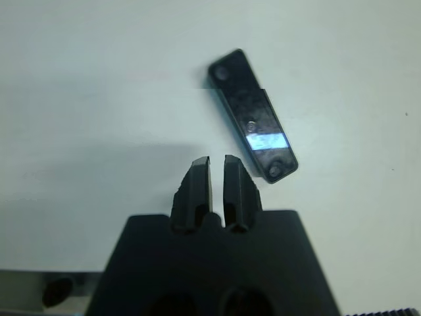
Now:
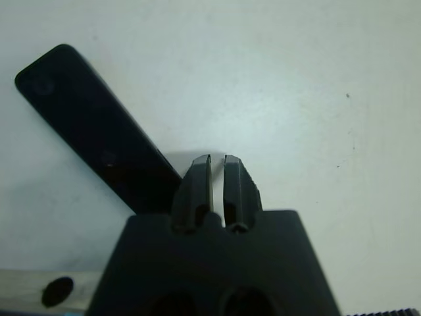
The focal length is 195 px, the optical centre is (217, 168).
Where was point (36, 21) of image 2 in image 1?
[212, 33]
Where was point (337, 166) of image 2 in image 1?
[390, 168]
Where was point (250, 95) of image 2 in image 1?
[334, 101]
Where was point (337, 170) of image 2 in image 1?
[389, 170]
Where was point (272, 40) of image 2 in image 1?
[355, 65]
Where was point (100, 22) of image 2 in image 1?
[250, 40]
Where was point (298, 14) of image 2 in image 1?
[374, 50]
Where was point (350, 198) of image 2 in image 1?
[397, 197]
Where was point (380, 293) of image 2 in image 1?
[410, 297]
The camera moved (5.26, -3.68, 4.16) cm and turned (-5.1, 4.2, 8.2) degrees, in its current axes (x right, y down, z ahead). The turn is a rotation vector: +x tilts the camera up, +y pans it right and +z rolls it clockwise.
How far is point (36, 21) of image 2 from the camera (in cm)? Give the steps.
Same point in image 1: (212, 33)
Lens distortion: too large to triangulate
Estimated depth ≈ 8.0 cm
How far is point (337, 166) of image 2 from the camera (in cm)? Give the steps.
Same point in image 1: (390, 168)
Lens distortion: small
Corrected for the turn = (390, 168) rotated by (5.1, -4.2, -8.2) degrees = (365, 129)
Disparity in y = 129 - 166 = -37 px
Pixels from centre = 129 - 168 = -39 px
Depth = (focal length * move down - pixels from centre * move ahead) / disparity = (195 * (-3.68) - (-39) * 4.16) / (-37) = (-717.6 - (-162.24)) / (-37) = -555.36 / (-37) = 15.0 cm
